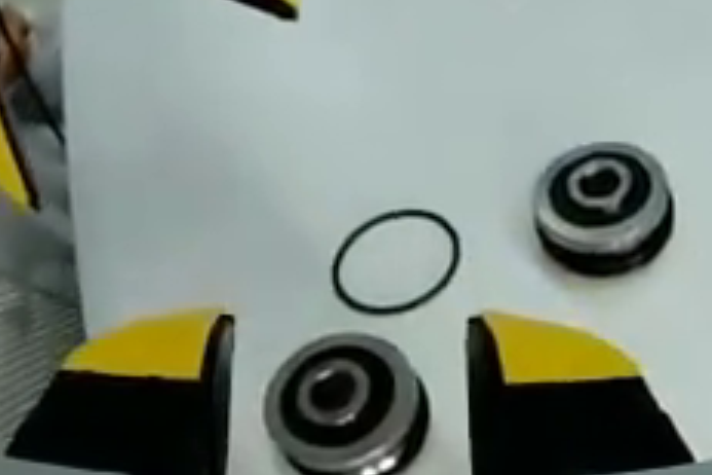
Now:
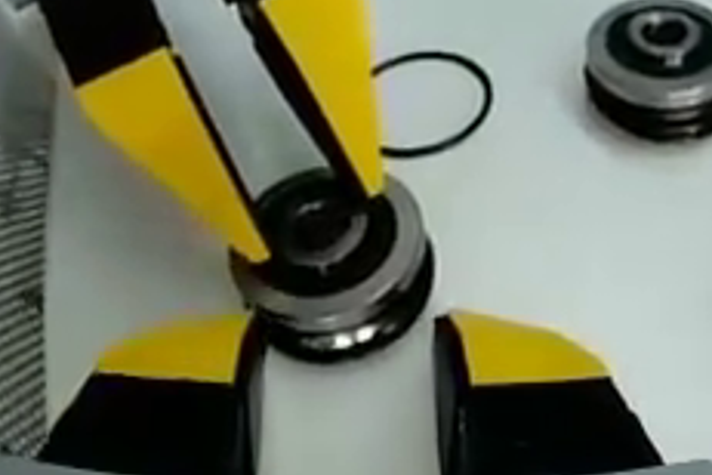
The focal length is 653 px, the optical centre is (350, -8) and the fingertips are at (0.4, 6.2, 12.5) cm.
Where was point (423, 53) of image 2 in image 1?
[392, 213]
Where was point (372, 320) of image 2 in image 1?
[388, 454]
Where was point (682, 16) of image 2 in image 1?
[615, 163]
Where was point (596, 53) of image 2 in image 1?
[543, 210]
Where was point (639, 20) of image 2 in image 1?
[577, 173]
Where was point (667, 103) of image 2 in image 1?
[610, 248]
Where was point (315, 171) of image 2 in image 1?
[321, 342]
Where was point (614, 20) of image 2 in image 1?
[556, 175]
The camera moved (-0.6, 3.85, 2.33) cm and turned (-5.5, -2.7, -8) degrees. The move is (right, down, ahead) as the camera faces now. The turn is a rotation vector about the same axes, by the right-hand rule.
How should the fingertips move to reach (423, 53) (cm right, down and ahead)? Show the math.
Same point in image 1: (392, 213)
Lens distortion: too large to triangulate
Depth by eye ≈ 20.1 cm
Right of the camera = (x − centre x) × depth ÷ focal length = (423 − 350) × 20.1 ÷ 653 = 2.2 cm
Down from the camera = (y − centre y) × depth ÷ focal length = (53 − (-8)) × 20.1 ÷ 653 = 1.9 cm
Offset = (right, down, depth) − fingertips = (2.2, 1.9, 20.1) − (0.4, 6.2, 12.5) = (1.8, -4.3, 7.6) cm
Between the fingers? no
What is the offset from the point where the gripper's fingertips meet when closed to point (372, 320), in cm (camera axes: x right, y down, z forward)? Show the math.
Same point in image 1: (388, 454)
Lens distortion: too large to triangulate
Depth by eye ≈ 11.5 cm
Right of the camera ≈ 0.4 cm
Down from the camera ≈ 6.3 cm
Offset = (right, down, depth) − fingertips = (0.4, 6.3, 11.5) − (0.4, 6.2, 12.5) = (0.0, 0.1, -1.0) cm
Between the fingers? yes
